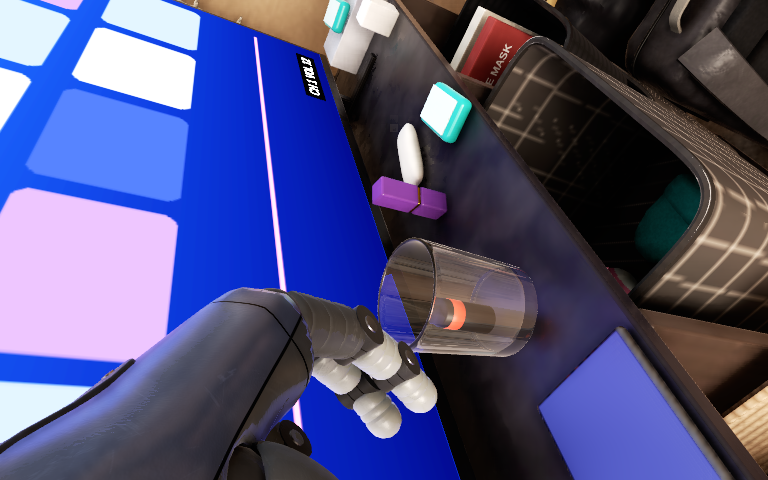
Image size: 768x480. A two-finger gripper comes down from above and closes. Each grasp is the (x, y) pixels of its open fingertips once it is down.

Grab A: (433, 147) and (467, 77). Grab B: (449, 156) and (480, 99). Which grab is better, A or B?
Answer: A

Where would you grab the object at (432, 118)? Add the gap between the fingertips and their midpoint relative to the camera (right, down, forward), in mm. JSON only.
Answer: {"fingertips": [[436, 142], [463, 82]], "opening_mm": 66, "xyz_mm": [67, -129, 535]}

